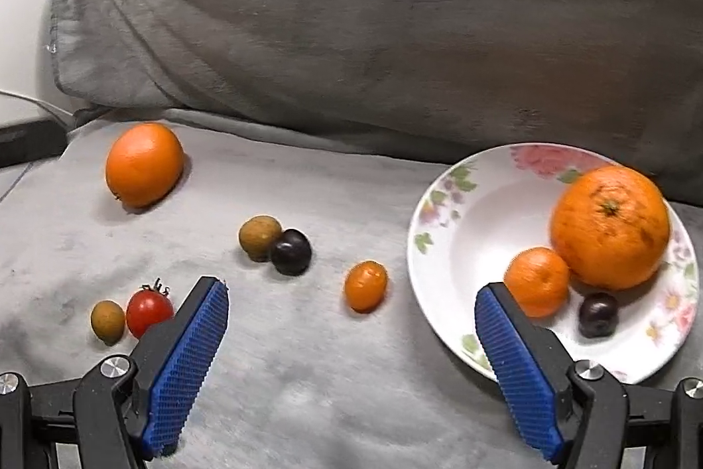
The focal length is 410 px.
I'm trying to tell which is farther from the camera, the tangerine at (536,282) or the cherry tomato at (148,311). cherry tomato
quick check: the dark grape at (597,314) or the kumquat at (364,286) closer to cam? dark grape
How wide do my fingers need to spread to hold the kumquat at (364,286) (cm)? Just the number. 2.5
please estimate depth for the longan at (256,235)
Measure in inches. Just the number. 10.2
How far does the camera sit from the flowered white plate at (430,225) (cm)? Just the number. 23.4
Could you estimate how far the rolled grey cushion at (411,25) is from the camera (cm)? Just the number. 24.1
